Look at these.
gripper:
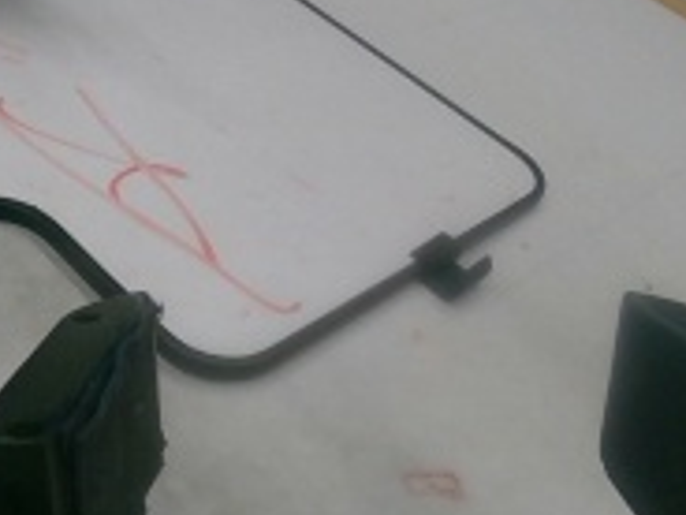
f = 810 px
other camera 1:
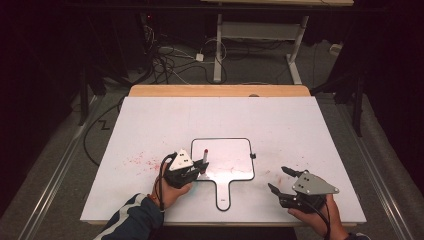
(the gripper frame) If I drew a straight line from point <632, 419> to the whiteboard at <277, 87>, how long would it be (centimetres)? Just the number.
21.1
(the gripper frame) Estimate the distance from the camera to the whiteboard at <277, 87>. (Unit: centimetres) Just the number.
28.3
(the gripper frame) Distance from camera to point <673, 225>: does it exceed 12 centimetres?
yes
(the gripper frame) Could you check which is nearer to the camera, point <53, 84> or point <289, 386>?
point <289, 386>
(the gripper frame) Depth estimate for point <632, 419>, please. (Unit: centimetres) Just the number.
9.4
